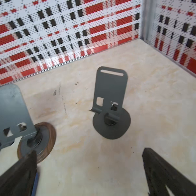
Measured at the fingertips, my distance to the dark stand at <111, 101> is 0.120 metres.
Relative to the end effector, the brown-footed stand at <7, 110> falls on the left.
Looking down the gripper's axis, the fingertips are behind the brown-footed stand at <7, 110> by 0.108 metres.
